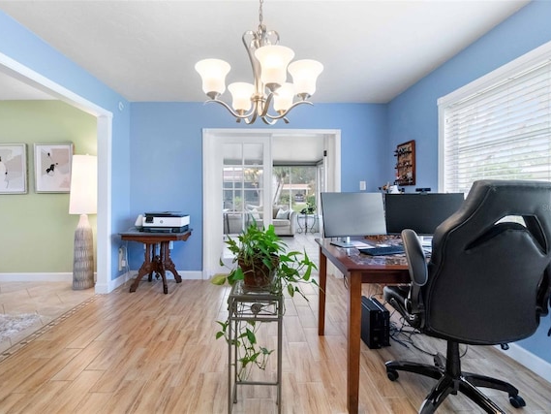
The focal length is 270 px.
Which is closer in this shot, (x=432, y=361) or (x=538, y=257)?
(x=538, y=257)

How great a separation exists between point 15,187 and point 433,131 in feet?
16.2

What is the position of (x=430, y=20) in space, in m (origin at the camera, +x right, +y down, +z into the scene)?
(1.09, -1.31, 1.94)

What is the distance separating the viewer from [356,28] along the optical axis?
201 centimetres

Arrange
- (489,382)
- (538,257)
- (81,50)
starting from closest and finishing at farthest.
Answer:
1. (538,257)
2. (489,382)
3. (81,50)

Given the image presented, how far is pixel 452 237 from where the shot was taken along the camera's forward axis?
114cm

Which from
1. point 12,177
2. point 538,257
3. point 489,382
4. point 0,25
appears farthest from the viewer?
point 12,177

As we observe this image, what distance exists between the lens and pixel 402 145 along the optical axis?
10.6 feet

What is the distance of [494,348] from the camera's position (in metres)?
2.05

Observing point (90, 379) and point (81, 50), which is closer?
point (90, 379)

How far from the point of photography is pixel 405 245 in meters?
1.24

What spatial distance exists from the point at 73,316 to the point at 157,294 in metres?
0.79

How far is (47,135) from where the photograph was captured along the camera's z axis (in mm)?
3357

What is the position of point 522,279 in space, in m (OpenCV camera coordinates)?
(1.04, 0.31, 1.18)

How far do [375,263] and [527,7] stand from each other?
1.93m

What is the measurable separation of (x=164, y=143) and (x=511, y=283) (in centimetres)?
364

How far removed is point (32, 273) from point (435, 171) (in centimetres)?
492

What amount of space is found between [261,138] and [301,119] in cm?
60

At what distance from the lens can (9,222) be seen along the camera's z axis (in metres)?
3.37

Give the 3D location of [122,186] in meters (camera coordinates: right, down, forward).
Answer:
(-1.95, -0.26, 3.36)

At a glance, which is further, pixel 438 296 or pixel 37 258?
pixel 37 258

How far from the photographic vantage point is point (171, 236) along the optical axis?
3.10 meters

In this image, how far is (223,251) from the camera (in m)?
3.94
